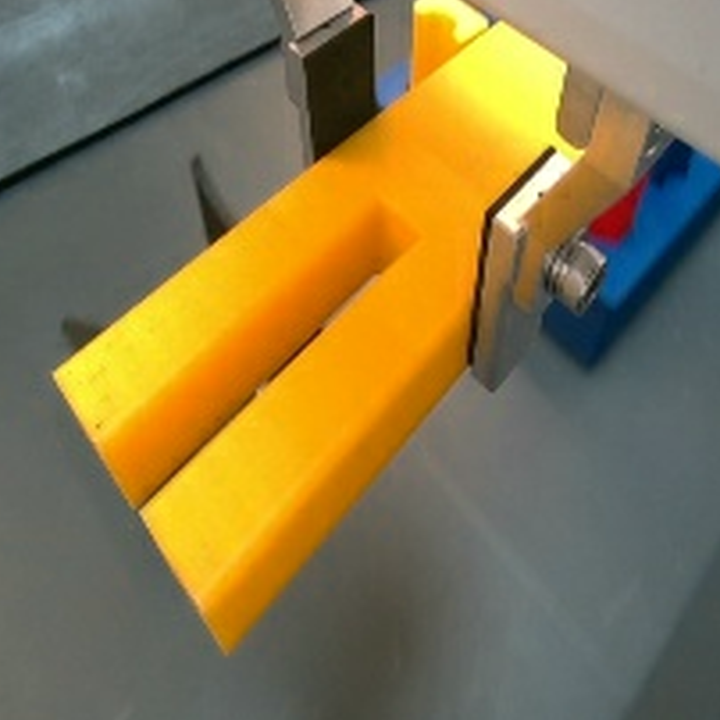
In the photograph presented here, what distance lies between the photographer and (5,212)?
44.1 centimetres

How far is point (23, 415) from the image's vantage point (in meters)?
0.352

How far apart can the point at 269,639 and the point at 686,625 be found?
21.4cm

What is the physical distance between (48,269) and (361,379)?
0.373 meters

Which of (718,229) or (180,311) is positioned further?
(718,229)

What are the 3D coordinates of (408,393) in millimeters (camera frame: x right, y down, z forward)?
(11, 6, 123)

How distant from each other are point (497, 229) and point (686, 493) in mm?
280

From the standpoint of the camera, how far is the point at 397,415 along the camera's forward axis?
0.405 ft

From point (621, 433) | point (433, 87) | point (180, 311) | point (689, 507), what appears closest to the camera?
point (180, 311)

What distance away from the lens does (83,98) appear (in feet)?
1.553

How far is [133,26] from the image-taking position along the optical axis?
19.38 inches

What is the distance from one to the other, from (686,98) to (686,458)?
32.1 centimetres

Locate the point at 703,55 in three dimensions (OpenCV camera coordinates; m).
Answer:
(0.038, -0.025, 0.060)

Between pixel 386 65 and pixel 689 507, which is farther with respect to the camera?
pixel 386 65

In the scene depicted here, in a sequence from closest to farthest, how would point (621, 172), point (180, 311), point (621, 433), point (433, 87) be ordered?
point (621, 172), point (180, 311), point (433, 87), point (621, 433)

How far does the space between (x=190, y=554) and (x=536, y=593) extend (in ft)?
0.778

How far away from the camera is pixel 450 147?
15.4cm

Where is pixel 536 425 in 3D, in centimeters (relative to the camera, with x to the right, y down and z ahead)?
(11.1, 3.1, 34.4)

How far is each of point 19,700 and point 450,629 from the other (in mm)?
213

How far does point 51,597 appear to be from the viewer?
0.298 meters

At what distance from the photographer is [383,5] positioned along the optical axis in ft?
1.960

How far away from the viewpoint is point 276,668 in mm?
279

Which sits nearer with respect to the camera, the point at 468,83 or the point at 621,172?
the point at 621,172
